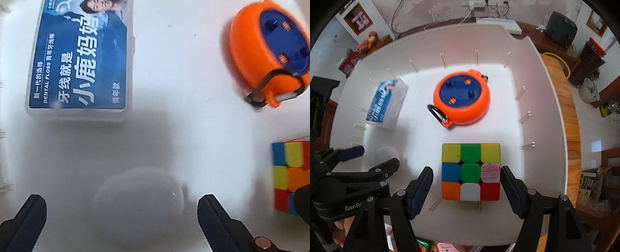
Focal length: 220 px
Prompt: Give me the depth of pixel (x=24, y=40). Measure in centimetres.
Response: approximately 13.4 centimeters

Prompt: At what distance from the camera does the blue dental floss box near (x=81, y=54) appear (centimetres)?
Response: approximately 10.7 centimeters

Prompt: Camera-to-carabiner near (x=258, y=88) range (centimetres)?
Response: approximately 13.4 centimeters

